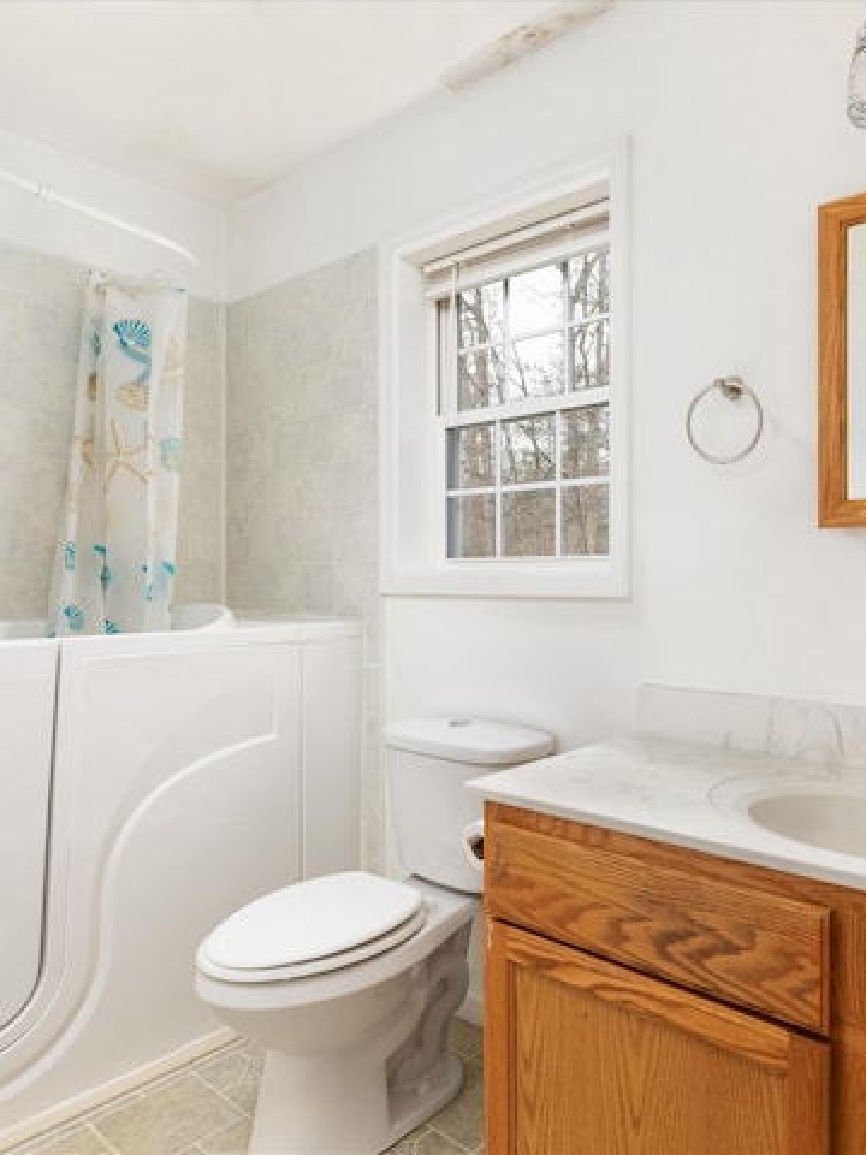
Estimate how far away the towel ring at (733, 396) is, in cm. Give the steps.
Edges: (724, 376), (724, 467)
Physical size: about 17.7 cm
Size in the image = 467 - 376 = 91 px
Focal length: about 790 px
Depth = focal length * physical size / size in the image = 790 * 17.7 / 91 = 153.7 cm
